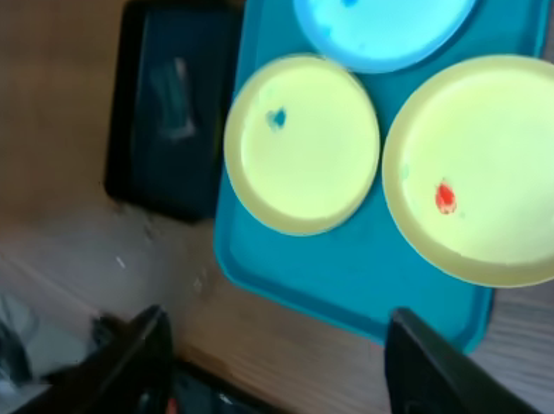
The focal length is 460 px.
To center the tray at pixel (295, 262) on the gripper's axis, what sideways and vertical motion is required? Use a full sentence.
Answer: To center the tray at pixel (295, 262) on the tool axis, the gripper moves 1.8 cm to the right and 23.5 cm down.
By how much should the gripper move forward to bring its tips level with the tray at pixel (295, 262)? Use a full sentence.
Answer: The forward distance from the fingertips along the tool axis to the tray at pixel (295, 262) is 33.8 cm.
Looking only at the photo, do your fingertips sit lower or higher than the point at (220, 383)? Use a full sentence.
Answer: In the photo, the fingertips appear higher than the point at (220, 383).
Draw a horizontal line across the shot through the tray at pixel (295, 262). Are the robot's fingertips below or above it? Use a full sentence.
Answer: In the shot, the robot's fingertips are below the tray at pixel (295, 262).
